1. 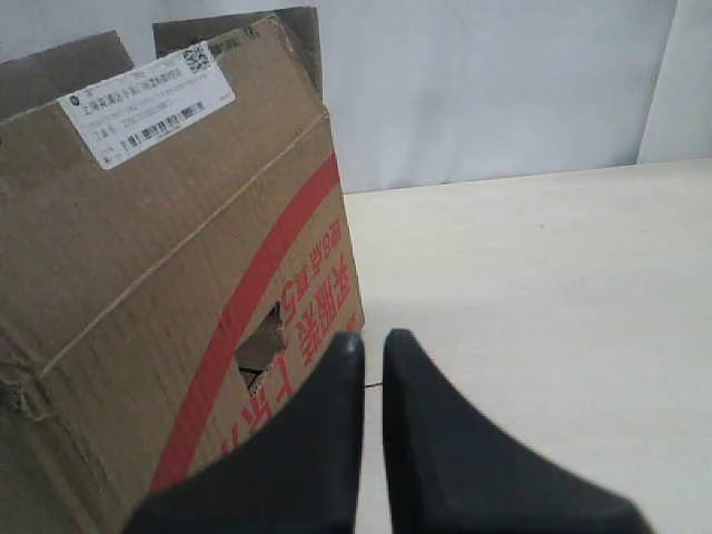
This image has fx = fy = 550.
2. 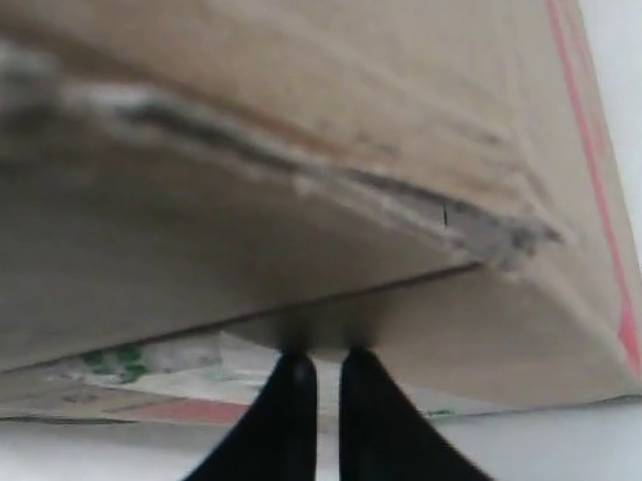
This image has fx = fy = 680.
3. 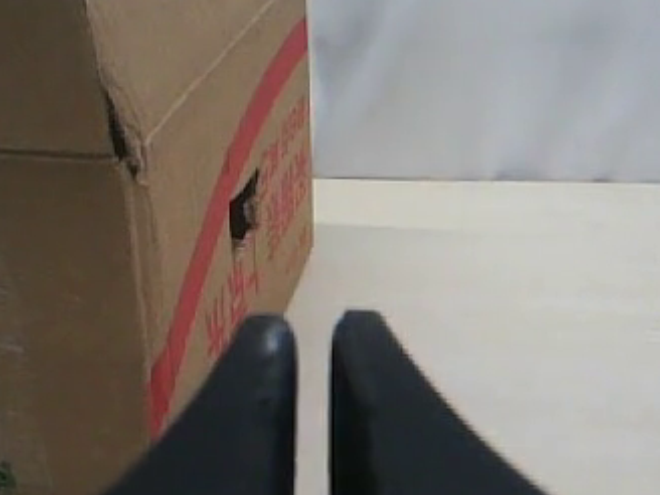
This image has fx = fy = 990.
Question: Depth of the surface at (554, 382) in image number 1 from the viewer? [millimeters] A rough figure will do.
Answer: 376

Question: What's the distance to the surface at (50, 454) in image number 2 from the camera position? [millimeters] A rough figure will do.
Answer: 351

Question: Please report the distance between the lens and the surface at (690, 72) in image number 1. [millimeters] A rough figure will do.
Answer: 618

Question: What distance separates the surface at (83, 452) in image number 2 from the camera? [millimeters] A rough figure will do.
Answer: 341

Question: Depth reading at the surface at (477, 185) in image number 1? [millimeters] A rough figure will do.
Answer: 666

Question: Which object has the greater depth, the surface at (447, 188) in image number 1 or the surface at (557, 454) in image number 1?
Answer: surface at (447, 188) in image number 1

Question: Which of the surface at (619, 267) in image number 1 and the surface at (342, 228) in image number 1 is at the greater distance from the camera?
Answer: surface at (619, 267) in image number 1

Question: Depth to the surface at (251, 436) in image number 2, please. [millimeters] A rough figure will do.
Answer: 86

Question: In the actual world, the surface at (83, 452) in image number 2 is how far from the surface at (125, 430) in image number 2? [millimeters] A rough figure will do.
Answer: 28

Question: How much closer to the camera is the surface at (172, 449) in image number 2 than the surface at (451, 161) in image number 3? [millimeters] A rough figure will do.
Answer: 379

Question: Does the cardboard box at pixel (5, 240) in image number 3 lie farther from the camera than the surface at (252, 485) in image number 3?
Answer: yes

